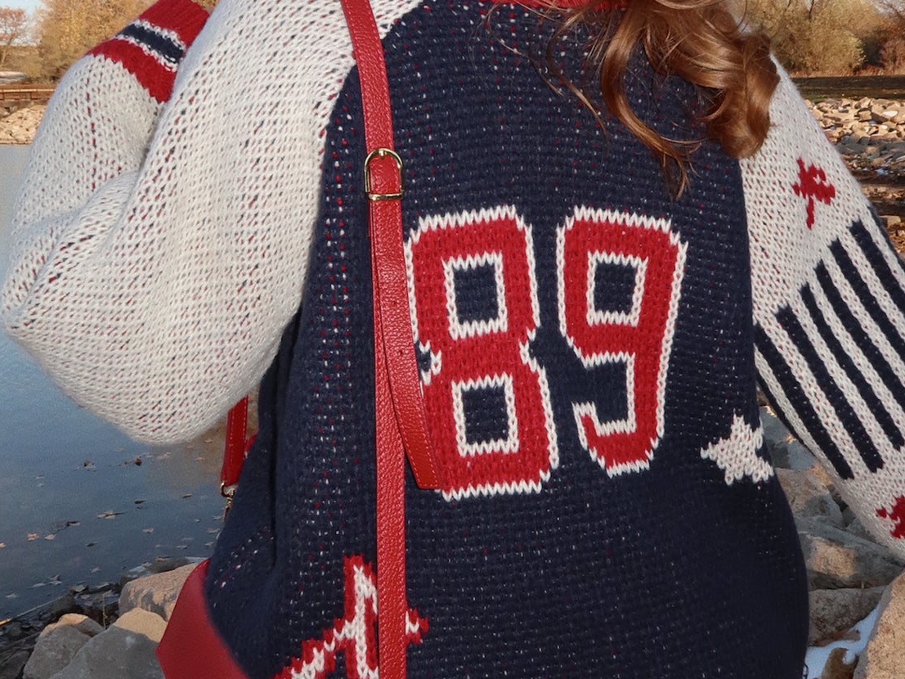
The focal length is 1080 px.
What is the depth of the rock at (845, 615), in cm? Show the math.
Endpoints: (808, 593), (883, 593)
Actual size ≈ 20.6 cm
Size in pixels = 883 - 808 = 75 px
Depth = focal length × actual size / size in pixels = 1080 × 20.6 / 75 = 296.6 cm
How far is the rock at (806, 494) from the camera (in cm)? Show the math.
Endpoints: (776, 468), (842, 525)
Actual size ≈ 33.0 cm
Size in pixels = √((842 - 776)² + (525 - 468)²) = 87 px
Depth = focal length × actual size / size in pixels = 1080 × 33.0 / 87 = 409.7 cm
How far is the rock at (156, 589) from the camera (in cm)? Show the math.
Endpoints: (122, 588), (203, 558)
Actual size ≈ 29.8 cm
Size in pixels = √((203 - 122)² + (588 - 558)²) = 86 px
Depth = focal length × actual size / size in pixels = 1080 × 29.8 / 86 = 374.2 cm
